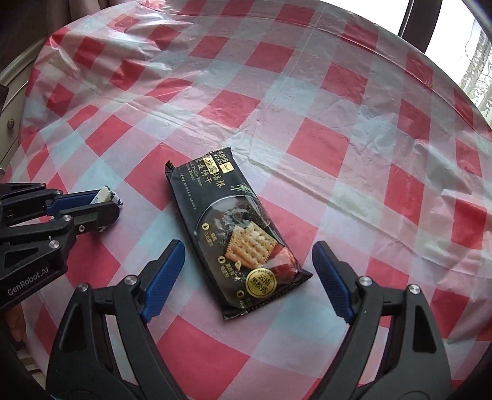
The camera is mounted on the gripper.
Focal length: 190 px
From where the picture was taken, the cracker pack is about 11 centimeters away.
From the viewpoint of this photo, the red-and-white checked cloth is 17 centimeters away.
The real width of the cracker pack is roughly 5 centimeters.
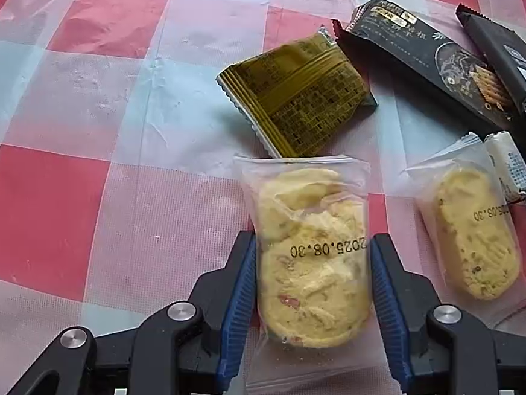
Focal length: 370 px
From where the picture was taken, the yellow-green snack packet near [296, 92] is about 15 centimeters away.
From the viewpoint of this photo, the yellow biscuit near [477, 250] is 13 centimeters away.
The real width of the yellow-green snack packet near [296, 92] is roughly 5 centimeters.
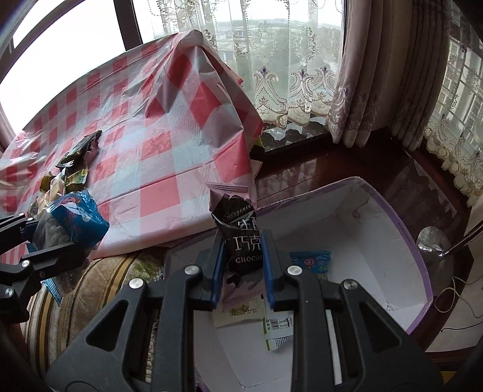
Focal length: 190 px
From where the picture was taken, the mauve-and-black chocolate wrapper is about 12 centimeters away.
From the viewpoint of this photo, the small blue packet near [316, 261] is 27 centimeters away.
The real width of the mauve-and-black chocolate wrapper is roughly 2 centimeters.
